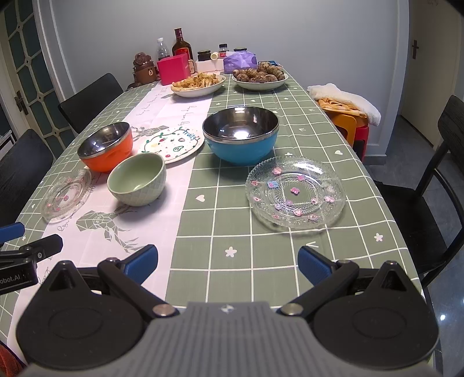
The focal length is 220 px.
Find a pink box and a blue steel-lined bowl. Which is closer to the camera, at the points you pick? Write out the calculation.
Pink box: pixel (173, 68), depth ≈ 79.5 cm
Blue steel-lined bowl: pixel (240, 144), depth ≈ 30.8 cm
Compare the depths: 30.8 < 79.5
Answer: blue steel-lined bowl
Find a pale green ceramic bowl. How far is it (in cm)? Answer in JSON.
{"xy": [124, 181], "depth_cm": 33.6}
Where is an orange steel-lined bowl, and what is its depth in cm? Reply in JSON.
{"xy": [108, 148], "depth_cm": 35.1}
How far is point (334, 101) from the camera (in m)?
0.860
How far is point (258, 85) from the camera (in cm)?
59.0
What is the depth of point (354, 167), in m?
0.332
